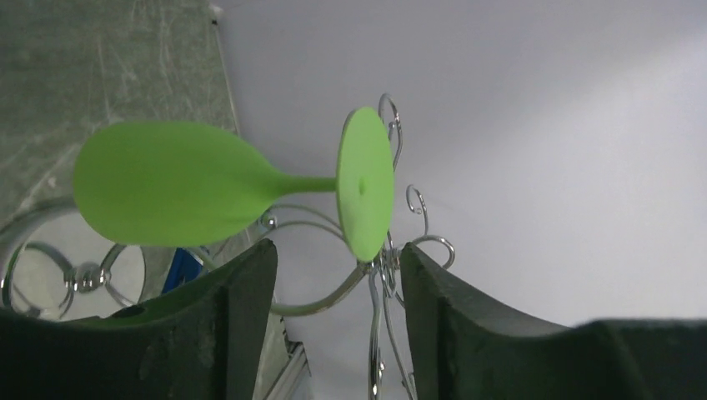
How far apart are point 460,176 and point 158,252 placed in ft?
1.603

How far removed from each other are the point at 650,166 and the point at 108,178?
73.2 cm

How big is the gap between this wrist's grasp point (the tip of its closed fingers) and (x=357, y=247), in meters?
0.020

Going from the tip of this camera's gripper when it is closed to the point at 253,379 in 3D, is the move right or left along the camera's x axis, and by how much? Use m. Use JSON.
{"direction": "left", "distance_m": 0.026}

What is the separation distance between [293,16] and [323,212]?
1.198 ft

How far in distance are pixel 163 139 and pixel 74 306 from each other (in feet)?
0.825

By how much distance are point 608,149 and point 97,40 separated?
0.738m

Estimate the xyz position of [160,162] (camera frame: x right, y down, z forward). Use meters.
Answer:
(-0.098, -0.021, 0.184)

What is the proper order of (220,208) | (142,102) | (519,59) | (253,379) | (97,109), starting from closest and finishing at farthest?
(253,379)
(220,208)
(97,109)
(142,102)
(519,59)

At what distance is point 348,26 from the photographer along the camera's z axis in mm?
620

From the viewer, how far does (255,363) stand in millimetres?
117

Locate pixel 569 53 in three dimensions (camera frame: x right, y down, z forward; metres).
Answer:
(0.338, -0.232, 0.556)

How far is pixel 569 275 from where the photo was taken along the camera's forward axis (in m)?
0.655

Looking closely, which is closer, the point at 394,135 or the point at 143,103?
the point at 143,103

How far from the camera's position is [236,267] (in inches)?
4.20

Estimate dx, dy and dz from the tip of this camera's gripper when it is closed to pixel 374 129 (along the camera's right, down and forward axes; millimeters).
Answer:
(17, -54, 30)

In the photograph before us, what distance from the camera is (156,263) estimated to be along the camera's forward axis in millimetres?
454

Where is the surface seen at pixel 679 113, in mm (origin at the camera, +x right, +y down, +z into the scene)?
(507, -138, 553)

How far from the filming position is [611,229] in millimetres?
620

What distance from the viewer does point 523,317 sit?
0.073 meters

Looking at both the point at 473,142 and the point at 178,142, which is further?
the point at 473,142

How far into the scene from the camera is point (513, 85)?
0.583m

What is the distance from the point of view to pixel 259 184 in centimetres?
18.6

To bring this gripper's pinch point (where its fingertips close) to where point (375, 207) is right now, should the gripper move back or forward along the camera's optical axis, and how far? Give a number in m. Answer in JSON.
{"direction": "forward", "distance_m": 0.041}

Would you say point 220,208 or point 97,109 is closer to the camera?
point 220,208

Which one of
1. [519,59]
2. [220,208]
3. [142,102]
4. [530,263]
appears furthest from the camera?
[530,263]

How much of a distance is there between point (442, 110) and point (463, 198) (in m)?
0.161
